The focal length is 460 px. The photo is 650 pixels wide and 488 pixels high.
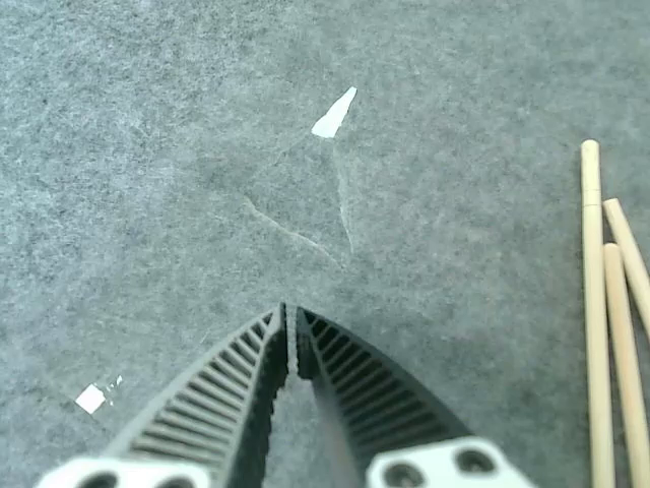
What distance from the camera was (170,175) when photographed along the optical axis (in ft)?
0.573

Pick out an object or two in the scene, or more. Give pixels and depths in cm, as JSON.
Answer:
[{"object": "white paper scrap", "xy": [333, 114], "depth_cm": 17.9}, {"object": "grey tabletop", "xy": [141, 184], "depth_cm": 17.4}]

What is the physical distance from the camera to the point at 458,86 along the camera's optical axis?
18.1 centimetres

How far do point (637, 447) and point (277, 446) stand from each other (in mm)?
109

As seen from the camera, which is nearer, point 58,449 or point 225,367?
point 225,367

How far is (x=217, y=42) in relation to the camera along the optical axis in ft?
0.626

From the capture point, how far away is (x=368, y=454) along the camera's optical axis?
0.259 feet

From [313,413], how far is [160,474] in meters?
0.083

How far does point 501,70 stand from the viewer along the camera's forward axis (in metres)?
0.182

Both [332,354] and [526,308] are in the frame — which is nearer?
[332,354]

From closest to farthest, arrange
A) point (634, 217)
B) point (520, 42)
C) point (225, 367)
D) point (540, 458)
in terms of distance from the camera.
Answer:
point (225, 367), point (540, 458), point (634, 217), point (520, 42)

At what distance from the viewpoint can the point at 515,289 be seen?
6.23 inches

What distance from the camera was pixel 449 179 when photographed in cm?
17.0

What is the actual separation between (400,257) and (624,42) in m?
0.128

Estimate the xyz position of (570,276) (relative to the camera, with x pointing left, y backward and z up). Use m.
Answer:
(-0.085, -0.159, -0.011)

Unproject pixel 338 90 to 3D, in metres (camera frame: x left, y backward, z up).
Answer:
(-0.005, -0.182, 0.061)

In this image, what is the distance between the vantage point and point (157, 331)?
157 mm

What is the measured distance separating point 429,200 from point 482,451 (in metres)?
0.107
